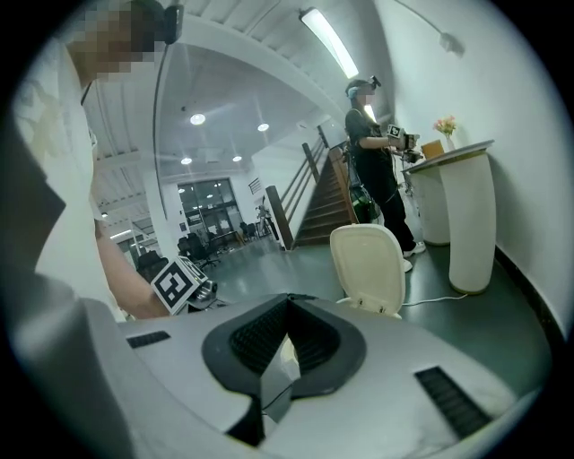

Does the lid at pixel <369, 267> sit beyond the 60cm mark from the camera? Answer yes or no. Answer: no
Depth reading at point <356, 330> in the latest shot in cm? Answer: ~6.2cm
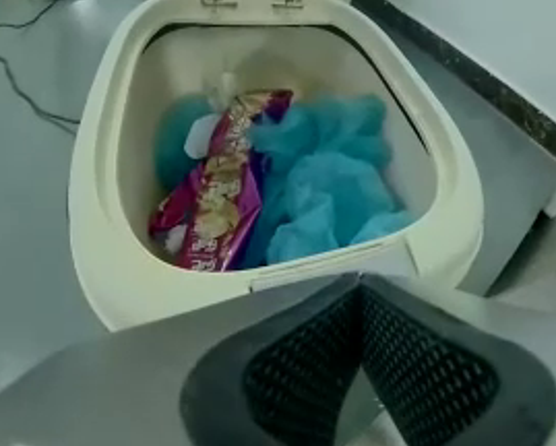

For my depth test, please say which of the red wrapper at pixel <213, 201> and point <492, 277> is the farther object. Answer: point <492, 277>
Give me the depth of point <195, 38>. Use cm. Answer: ~25.9cm
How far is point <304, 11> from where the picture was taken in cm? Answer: ~24.4cm
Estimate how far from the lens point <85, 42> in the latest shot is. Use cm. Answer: ~82.1cm
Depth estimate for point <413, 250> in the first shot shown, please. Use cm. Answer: ~97.8cm
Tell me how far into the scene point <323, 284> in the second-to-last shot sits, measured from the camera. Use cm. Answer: ~120.7cm
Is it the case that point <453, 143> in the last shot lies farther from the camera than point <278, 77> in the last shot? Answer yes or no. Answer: no
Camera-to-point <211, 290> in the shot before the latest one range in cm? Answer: ~21.9cm
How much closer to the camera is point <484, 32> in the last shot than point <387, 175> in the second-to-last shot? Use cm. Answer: 15.6cm
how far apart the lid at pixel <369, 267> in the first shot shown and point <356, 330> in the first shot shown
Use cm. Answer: ~26.8cm
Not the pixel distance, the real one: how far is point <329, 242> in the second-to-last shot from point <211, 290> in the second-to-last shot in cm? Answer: ~219.6cm
